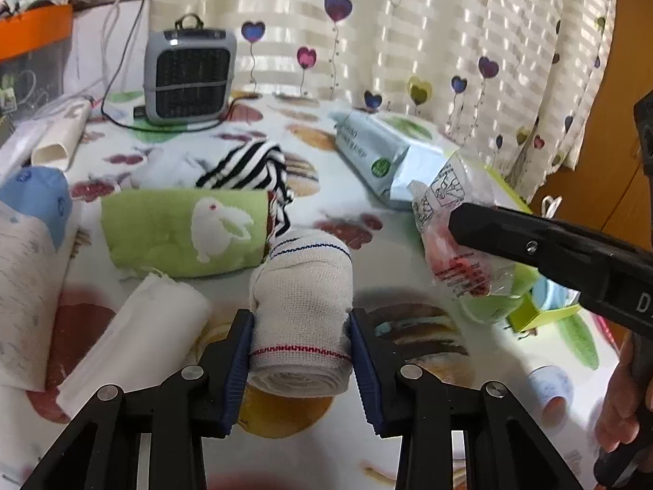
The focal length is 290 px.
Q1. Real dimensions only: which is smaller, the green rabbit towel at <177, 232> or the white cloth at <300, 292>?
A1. white cloth

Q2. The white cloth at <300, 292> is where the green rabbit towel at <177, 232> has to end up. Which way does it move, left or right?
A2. right

